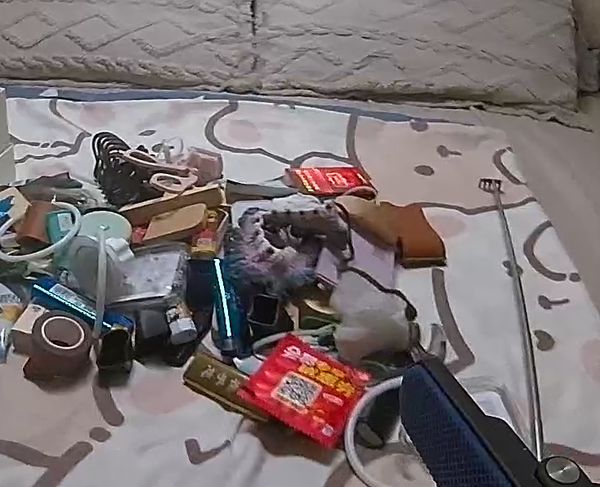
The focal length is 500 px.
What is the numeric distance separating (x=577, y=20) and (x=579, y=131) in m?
0.346

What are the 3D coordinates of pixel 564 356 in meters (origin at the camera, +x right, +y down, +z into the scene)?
(0.211, 0.088, 0.351)

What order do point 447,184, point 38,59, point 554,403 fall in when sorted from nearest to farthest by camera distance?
point 554,403 < point 447,184 < point 38,59

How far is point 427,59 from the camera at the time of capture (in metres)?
0.863

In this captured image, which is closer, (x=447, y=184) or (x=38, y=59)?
(x=447, y=184)

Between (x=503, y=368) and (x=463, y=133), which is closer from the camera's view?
(x=503, y=368)

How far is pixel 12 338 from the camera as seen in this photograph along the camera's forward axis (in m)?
0.315

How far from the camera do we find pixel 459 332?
379 millimetres

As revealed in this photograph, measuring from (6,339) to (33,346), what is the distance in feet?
0.140

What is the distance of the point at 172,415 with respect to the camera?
295 millimetres

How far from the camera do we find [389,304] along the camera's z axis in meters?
0.328

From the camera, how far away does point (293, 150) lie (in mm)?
618

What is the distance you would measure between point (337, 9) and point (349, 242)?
65.2cm

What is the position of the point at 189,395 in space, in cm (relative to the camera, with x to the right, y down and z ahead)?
(-6.9, 9.9, 31.1)

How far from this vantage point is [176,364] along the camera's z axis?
33.4 cm

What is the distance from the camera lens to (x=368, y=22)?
0.870 metres

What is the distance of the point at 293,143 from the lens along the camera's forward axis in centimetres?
62.9

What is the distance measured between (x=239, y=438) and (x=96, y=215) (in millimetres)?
236

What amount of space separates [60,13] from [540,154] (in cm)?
88.6

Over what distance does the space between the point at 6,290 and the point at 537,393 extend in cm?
40.9

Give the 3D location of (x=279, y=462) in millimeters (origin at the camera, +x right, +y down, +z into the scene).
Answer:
(-7, 125, 271)

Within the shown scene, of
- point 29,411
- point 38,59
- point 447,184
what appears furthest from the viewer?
point 38,59

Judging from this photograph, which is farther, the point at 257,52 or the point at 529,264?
the point at 257,52
